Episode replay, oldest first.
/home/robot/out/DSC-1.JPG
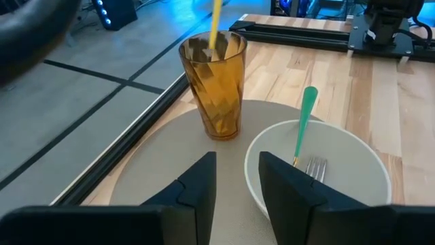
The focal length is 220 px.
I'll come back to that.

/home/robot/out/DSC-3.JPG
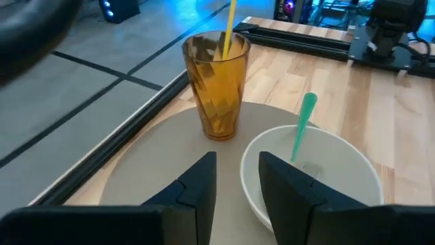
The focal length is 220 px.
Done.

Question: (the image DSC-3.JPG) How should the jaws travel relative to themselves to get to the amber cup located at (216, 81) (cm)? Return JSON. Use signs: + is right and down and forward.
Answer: {"right_cm": -1.3, "down_cm": -1.1, "forward_cm": 18.8}

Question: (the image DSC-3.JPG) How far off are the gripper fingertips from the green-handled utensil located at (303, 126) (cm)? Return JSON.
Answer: {"result_cm": 21.5}

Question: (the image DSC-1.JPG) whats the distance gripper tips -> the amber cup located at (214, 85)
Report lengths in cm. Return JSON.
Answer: {"result_cm": 19.3}

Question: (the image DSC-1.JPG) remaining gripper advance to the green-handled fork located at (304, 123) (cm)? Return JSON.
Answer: {"result_cm": 18.2}

